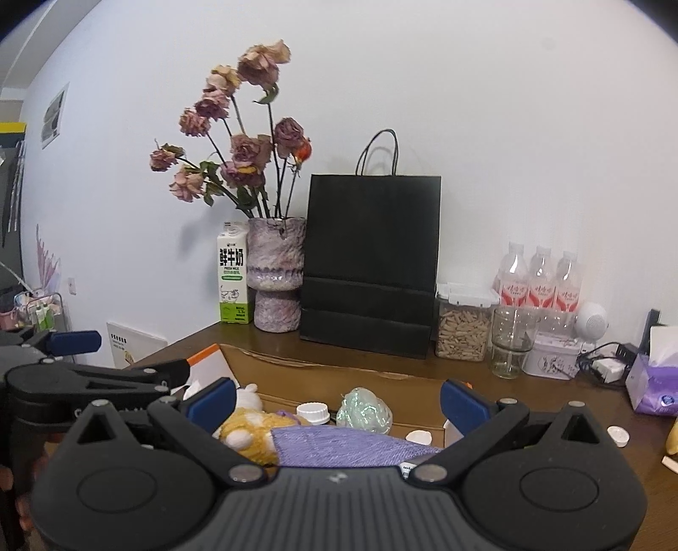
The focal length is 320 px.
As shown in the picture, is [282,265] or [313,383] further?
[282,265]

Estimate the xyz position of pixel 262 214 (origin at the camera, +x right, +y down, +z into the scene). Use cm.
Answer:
(-16.1, -19.0, 62.4)

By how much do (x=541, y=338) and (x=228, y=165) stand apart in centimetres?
70.8

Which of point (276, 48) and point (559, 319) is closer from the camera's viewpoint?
point (276, 48)

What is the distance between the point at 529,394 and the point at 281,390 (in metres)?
0.383

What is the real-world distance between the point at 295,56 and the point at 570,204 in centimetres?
72.5

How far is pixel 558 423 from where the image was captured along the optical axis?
6.7 cm

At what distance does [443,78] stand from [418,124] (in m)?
0.129

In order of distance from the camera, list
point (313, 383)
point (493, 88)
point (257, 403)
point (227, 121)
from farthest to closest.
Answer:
1. point (227, 121)
2. point (493, 88)
3. point (313, 383)
4. point (257, 403)

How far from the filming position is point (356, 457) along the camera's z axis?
0.217 m

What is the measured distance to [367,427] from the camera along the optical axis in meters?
0.296

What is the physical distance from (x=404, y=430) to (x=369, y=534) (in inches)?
13.48

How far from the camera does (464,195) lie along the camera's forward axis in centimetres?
57.7

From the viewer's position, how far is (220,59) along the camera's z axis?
661 mm

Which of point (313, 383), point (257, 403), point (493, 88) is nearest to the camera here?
point (257, 403)

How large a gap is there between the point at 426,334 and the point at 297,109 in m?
0.584

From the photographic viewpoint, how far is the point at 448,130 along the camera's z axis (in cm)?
55.1

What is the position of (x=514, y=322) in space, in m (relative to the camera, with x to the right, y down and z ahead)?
(0.313, 0.030, 0.505)

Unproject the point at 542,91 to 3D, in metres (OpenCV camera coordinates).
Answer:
(0.434, -0.459, 0.450)

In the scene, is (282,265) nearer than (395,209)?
No

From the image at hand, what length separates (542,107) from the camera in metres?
0.463

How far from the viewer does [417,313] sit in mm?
550

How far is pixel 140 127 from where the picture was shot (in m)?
0.806
